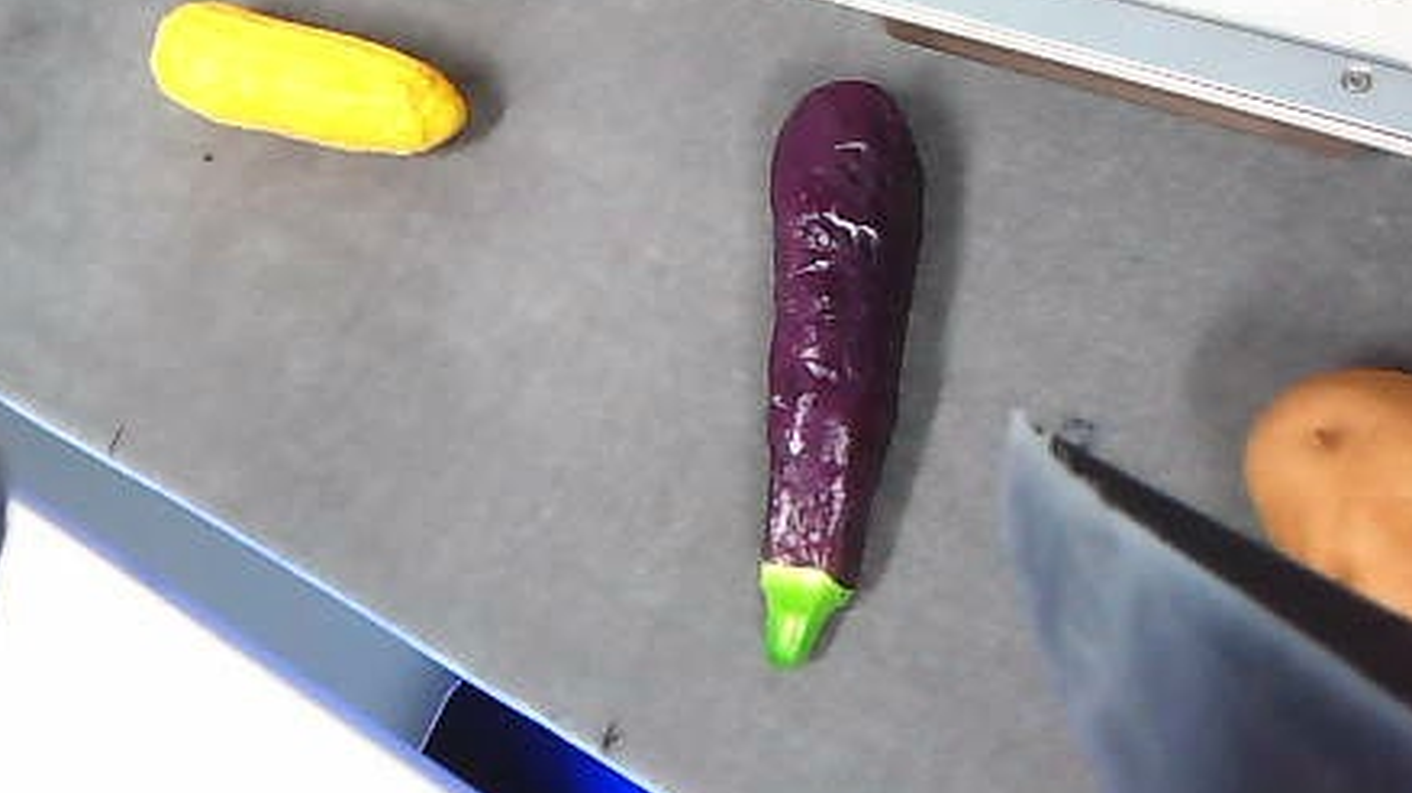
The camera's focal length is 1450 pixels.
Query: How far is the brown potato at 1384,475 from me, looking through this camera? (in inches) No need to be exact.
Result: 13 in
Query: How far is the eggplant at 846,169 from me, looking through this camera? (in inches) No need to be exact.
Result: 16 in
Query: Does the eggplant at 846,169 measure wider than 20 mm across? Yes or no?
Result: yes
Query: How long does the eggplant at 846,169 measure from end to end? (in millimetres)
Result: 152 mm
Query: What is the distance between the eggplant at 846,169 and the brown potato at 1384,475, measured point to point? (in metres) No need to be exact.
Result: 0.15 m
